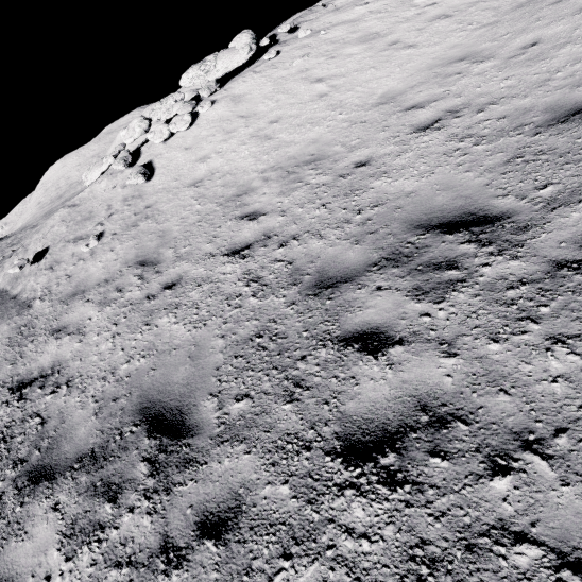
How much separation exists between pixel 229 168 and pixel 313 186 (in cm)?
327

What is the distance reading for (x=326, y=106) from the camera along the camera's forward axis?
28.8 feet

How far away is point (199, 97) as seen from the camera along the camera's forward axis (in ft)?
46.8

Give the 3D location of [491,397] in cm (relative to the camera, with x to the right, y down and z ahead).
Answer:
(148, 79, 247)

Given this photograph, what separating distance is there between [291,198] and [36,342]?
5.50 metres

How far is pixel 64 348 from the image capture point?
5.99m

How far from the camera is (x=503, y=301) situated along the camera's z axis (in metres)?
3.02

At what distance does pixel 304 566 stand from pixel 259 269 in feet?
12.5

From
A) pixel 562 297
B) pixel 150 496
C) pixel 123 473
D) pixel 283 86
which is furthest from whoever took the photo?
pixel 283 86

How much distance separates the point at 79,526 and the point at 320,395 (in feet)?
8.52

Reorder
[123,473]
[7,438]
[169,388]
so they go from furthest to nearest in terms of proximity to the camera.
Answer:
[7,438]
[169,388]
[123,473]

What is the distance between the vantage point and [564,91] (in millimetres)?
4989

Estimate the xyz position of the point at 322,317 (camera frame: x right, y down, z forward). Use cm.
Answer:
(37, 30, 395)

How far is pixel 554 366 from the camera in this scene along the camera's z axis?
2.43 metres

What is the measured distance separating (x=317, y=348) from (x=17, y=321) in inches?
283

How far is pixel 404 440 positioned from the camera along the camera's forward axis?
254cm

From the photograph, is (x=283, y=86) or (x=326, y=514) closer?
(x=326, y=514)

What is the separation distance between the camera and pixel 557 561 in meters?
1.75

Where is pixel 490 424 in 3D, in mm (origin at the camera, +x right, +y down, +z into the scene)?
(1400, 933, 2351)

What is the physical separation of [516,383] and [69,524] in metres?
4.21

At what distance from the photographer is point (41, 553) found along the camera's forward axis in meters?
3.28

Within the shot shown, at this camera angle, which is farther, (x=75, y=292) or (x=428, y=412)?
(x=75, y=292)

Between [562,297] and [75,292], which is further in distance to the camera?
[75,292]
